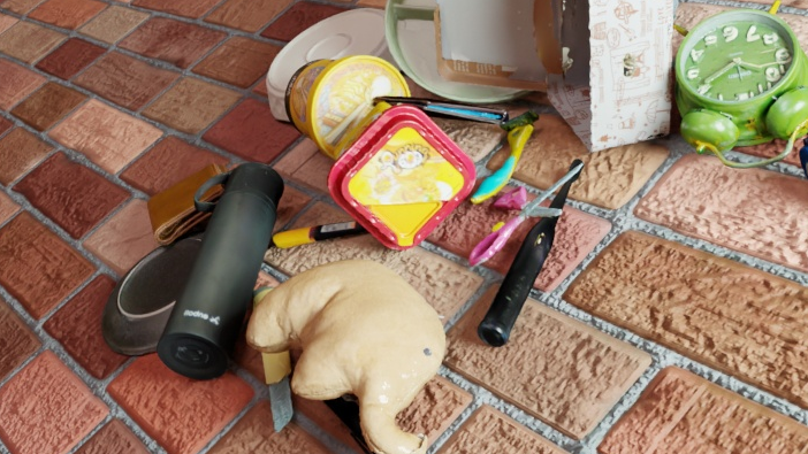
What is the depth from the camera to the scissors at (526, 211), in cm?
93.2
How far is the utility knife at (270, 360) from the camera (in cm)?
95.8
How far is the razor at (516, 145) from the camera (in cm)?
101.6
